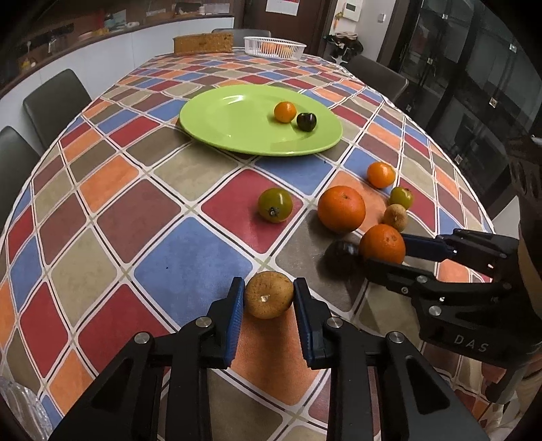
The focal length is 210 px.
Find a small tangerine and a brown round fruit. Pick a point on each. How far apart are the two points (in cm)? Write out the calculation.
Small tangerine: pixel (285, 111), depth: about 23.9 cm
Brown round fruit: pixel (268, 294), depth: about 10.2 cm
Difference across the image: about 18.8 cm
Depth difference = 23.9 - 10.2 = 13.7 cm
Distance = sqrt(difference across the image^2 + depth difference^2) = sqrt(18.8^2 + 13.7^2) = 23.3 cm
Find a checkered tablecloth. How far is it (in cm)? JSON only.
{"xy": [190, 271], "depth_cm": 13.7}
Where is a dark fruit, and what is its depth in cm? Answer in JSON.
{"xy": [307, 121], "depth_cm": 23.7}
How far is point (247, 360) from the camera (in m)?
0.110
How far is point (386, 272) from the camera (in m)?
0.123
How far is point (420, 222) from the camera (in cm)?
20.0
